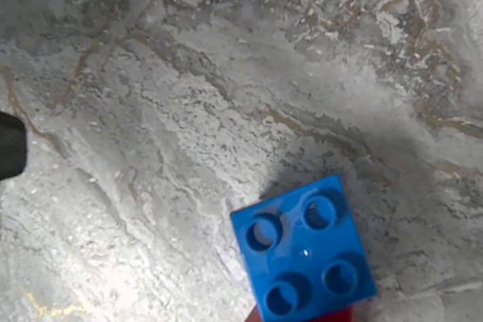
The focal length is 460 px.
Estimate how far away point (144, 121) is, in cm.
16.7
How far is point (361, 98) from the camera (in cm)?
15.9
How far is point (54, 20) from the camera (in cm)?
17.3
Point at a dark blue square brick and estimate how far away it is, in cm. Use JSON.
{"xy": [296, 234], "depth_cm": 12.1}
